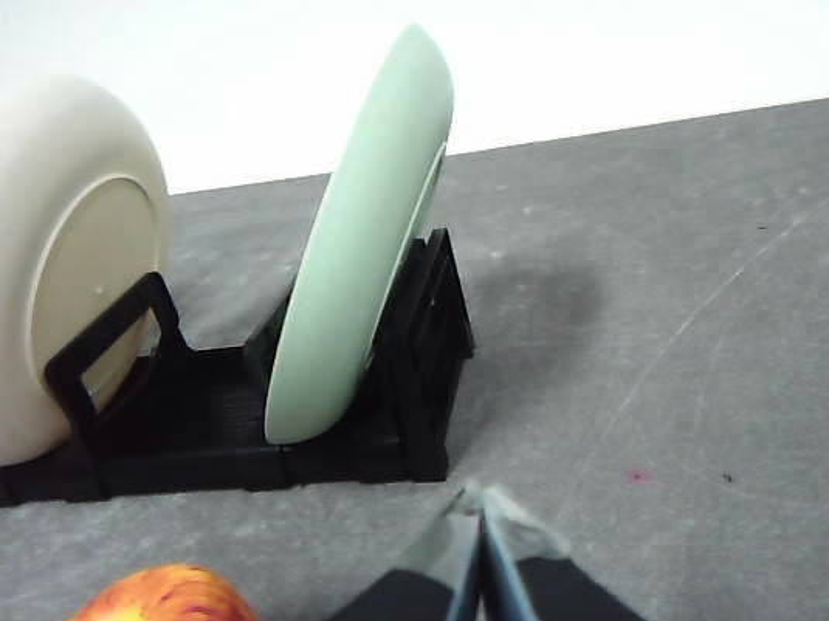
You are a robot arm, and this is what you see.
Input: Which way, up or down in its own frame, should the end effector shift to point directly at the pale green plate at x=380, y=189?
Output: up
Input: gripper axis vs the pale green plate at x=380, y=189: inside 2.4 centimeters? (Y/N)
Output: N
